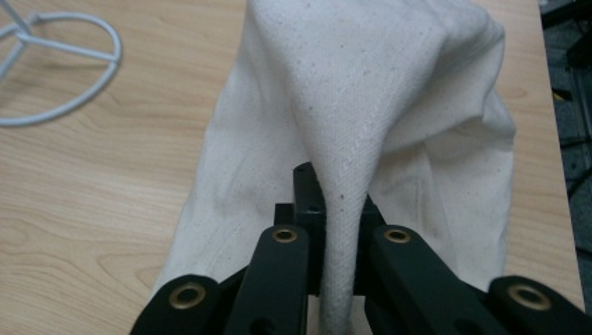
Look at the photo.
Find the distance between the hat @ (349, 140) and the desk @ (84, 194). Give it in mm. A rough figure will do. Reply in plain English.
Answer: I get 210 millimetres.
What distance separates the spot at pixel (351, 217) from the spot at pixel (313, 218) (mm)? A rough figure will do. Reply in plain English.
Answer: It comes to 10 millimetres.
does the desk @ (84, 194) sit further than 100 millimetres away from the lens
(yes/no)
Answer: yes
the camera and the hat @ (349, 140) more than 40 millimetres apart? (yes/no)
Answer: yes
